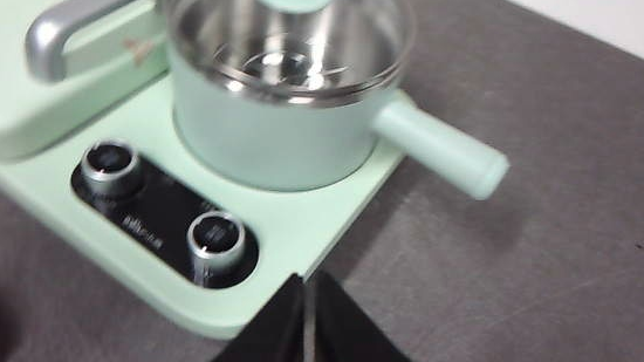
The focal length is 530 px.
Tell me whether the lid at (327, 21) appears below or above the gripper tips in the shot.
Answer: above
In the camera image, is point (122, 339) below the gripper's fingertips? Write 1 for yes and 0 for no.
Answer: 1
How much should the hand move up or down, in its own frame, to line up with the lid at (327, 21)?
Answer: up: 3.0 cm
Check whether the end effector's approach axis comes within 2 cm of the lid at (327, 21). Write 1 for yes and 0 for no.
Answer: 0
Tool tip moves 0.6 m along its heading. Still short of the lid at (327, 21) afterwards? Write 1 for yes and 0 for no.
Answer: 0
